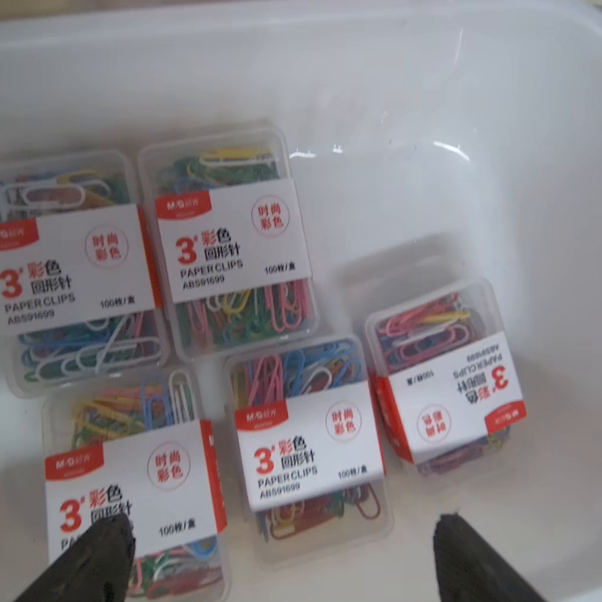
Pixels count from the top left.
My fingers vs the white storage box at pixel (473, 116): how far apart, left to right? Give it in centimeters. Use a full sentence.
The lateral shift required before the jaws line up with the white storage box at pixel (473, 116) is 7.5 centimeters to the right.
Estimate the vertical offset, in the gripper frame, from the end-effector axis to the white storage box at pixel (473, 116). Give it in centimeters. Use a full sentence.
In the gripper frame, the vertical correction needed to align with the white storage box at pixel (473, 116) is 8.4 centimeters up.
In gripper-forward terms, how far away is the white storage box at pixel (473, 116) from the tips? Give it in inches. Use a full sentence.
Projected onto the approach axis, the distance from the fingertips to the white storage box at pixel (473, 116) comes to 4.0 inches.
